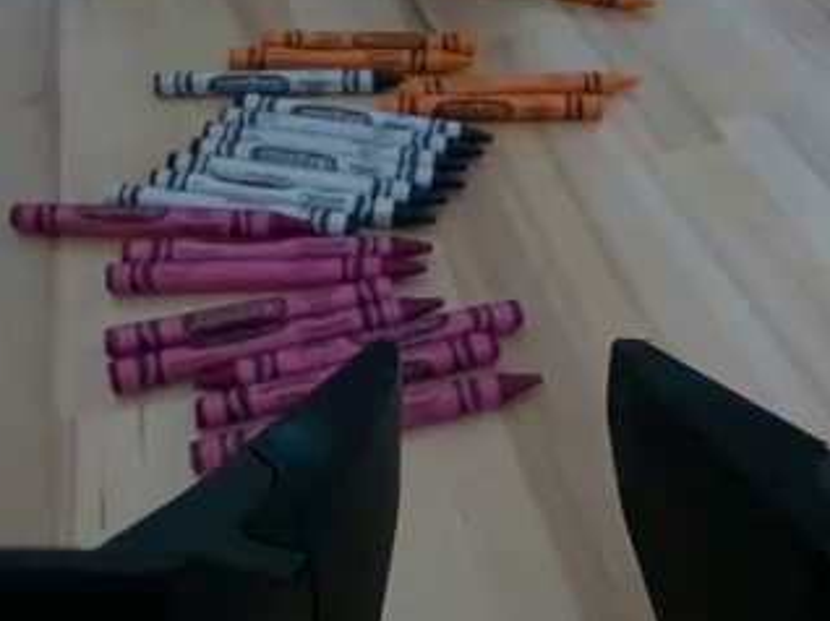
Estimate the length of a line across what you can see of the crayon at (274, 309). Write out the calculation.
Actual span ≈ 7.8 cm
Endpoints: (105, 345), (391, 286)
Apparent span = √((391 − 105)² + (345 − 286)²) = 292 px
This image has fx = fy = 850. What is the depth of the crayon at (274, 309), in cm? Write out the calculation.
Distance from the camera = focal length × actual span / apparent span = 850 × 7.8 / 292 = 22.7 cm
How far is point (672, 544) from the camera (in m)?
0.085
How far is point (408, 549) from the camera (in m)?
0.196
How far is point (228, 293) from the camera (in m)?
0.245
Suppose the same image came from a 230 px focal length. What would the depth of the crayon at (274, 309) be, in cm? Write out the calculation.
Distance from the camera = focal length × actual span / apparent span = 230 × 7.8 / 292 = 6.1 cm
